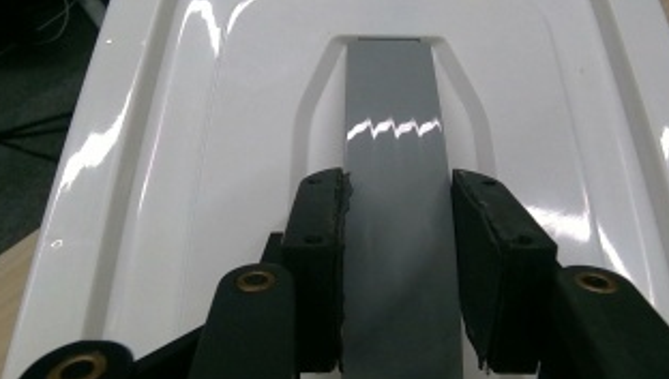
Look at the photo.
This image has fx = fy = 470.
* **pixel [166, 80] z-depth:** 128 millimetres
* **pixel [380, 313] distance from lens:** 88 millimetres
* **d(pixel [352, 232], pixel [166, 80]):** 71 millimetres
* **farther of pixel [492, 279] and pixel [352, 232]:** pixel [352, 232]
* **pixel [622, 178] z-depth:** 106 millimetres
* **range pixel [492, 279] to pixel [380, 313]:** 24 millimetres
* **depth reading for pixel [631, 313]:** 60 millimetres
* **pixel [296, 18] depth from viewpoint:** 137 millimetres
